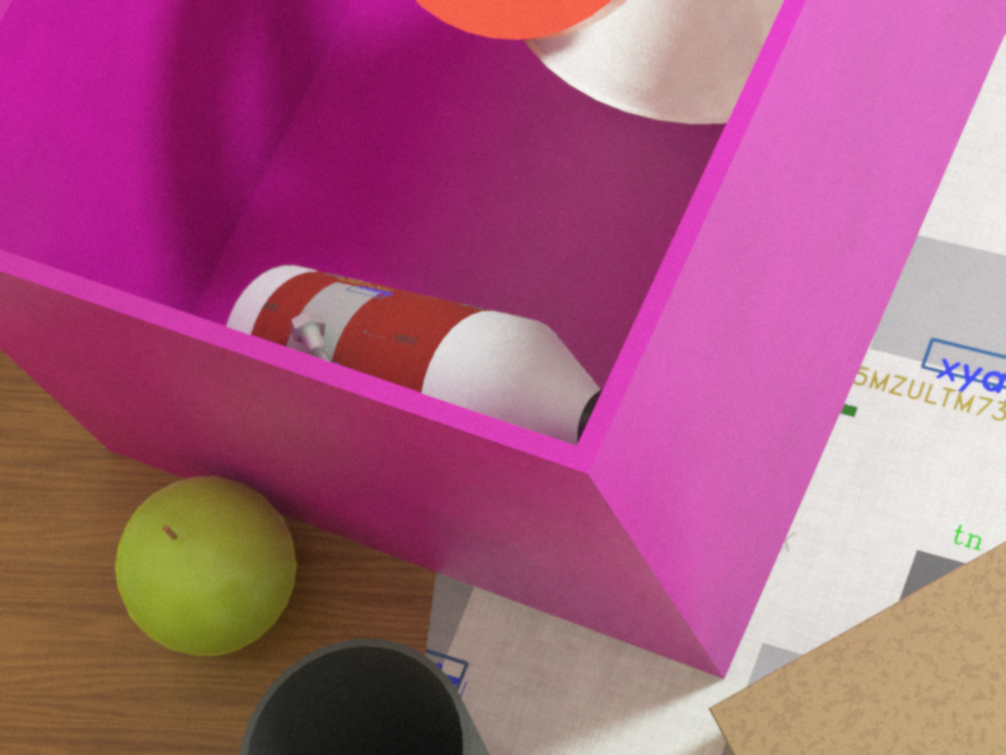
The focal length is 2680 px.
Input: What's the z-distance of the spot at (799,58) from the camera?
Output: 92.2 cm or so.
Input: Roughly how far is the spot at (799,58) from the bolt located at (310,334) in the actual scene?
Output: Roughly 24.1 cm.
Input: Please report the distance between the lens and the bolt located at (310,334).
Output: Roughly 105.5 cm from the viewpoint.
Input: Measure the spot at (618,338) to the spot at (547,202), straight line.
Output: roughly 7.5 cm
